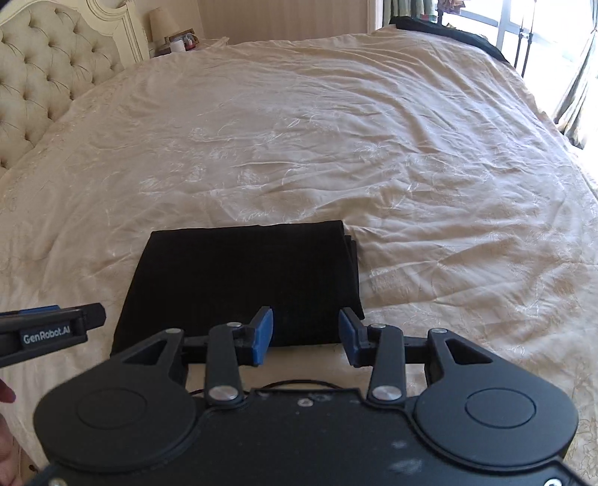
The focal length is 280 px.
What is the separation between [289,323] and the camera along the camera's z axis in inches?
11.76

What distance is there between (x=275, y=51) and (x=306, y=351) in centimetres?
114.9

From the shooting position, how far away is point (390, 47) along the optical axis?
820 mm

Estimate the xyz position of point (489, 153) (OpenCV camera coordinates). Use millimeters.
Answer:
(393, -201, 473)

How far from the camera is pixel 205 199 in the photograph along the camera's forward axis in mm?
438

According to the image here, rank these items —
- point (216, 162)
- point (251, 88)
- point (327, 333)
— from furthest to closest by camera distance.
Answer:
point (251, 88)
point (216, 162)
point (327, 333)

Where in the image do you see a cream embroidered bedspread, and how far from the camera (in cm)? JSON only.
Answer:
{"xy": [336, 123], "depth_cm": 54.1}

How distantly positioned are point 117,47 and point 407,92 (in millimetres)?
1554

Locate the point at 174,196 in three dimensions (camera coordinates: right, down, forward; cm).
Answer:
(-23.6, -9.0, 45.2)

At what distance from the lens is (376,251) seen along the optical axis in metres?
0.359

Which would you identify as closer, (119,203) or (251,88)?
(119,203)

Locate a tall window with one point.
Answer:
(541, 26)

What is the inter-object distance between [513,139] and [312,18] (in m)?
1.829

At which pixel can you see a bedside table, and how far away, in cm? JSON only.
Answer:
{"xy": [162, 50], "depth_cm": 133.8}

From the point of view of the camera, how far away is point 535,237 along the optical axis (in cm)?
33.6

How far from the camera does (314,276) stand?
0.328m

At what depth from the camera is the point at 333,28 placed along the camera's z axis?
1547mm

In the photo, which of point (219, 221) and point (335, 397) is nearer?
point (335, 397)

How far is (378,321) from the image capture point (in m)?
0.308

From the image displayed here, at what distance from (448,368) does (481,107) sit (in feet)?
2.729

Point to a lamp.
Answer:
(161,24)
